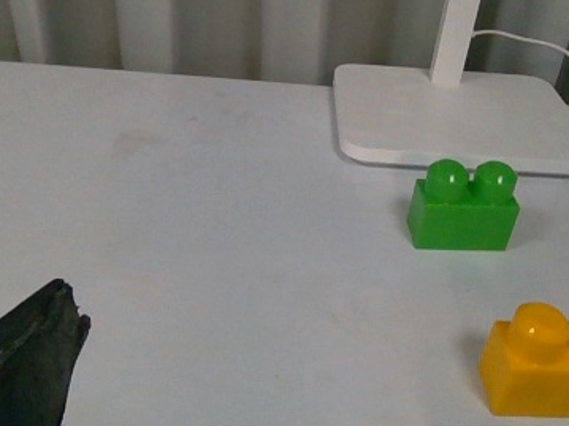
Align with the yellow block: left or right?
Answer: In this image, the yellow block sits on the gripper's right.
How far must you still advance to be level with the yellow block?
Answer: The axial distance from the jaws to the yellow block is 138 millimetres.
